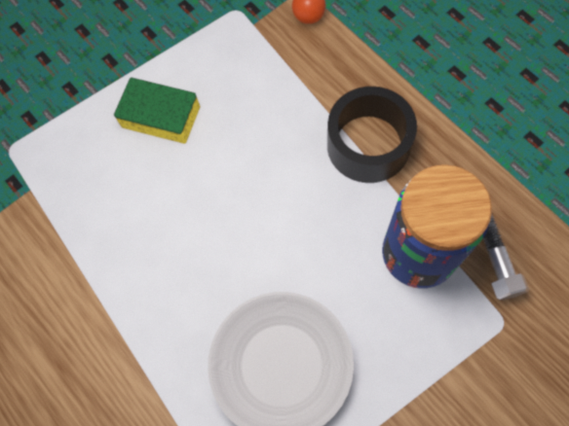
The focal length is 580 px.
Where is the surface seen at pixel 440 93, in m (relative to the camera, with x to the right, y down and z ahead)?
(0.468, -0.356, 1.736)

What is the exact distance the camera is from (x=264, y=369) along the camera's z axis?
23.52 inches

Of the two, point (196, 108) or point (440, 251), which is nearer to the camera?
point (440, 251)

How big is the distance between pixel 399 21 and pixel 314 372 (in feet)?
4.908

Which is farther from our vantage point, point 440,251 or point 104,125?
point 104,125

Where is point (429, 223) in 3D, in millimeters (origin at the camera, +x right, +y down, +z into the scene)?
(125, 9, 496)

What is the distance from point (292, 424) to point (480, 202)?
281 millimetres

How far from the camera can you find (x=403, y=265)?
1.868ft

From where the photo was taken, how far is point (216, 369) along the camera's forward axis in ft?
1.921

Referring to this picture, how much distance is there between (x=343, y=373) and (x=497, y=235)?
22.3 cm

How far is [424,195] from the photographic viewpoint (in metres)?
0.505

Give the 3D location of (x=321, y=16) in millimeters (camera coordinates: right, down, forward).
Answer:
(46, -247, 736)

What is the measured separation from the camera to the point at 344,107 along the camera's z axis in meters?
0.655

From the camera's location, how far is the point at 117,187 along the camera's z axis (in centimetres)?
68.6

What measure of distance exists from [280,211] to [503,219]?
9.97 inches

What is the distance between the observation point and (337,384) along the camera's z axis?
57.6 centimetres

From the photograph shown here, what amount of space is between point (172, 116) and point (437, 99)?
1222 millimetres

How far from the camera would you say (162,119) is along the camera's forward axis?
680mm

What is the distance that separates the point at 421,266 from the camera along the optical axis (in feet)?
1.785

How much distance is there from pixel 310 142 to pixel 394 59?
1198 millimetres
